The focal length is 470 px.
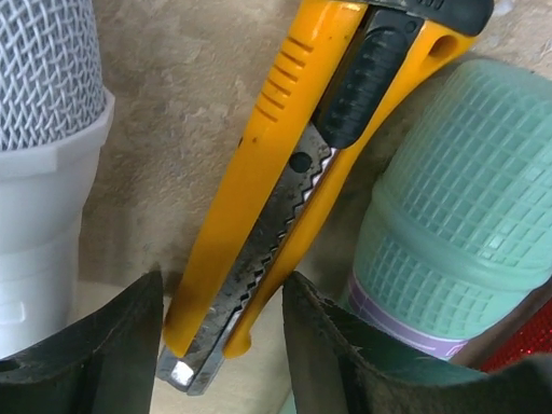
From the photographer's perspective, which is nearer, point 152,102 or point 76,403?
point 76,403

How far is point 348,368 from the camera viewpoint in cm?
7.4

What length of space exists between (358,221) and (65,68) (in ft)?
0.325

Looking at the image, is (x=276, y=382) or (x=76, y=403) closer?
(x=76, y=403)

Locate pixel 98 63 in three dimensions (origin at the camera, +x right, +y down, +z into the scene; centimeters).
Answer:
(-3.4, -2.8, 8.6)

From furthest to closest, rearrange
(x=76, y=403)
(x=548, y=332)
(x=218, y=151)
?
(x=548, y=332) > (x=218, y=151) > (x=76, y=403)

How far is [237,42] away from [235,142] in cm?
2.7

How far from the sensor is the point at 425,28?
0.335ft

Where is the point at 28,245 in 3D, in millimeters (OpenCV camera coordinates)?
(-49, 8, 88)

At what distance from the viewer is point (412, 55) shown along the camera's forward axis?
0.343 ft

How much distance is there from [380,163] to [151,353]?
8.3 centimetres

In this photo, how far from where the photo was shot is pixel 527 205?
102mm

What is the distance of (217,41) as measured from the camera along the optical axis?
0.367 feet

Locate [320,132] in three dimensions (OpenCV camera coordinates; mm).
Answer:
(10, -18, 111)

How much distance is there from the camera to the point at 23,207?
8.0 cm

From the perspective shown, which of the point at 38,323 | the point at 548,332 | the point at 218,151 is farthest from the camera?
the point at 548,332

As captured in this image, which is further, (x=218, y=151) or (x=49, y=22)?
(x=218, y=151)

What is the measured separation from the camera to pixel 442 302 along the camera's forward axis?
11.6 centimetres

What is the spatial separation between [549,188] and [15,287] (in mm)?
113

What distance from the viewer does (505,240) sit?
10.5 cm

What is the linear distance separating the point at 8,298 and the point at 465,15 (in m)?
0.115

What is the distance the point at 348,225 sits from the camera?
0.487ft

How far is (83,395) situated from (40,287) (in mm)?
45
